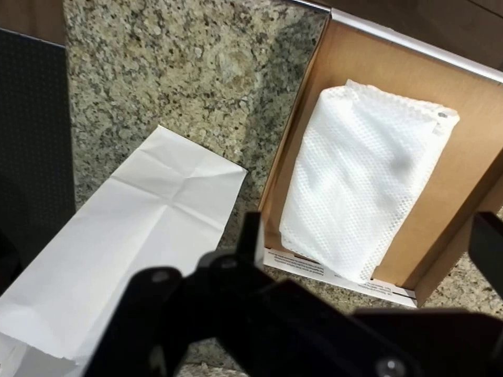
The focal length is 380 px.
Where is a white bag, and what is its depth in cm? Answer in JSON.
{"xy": [378, 132], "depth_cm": 47.6}
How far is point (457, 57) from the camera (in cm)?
45.5
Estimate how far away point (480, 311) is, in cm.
72.8
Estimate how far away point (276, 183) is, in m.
0.602
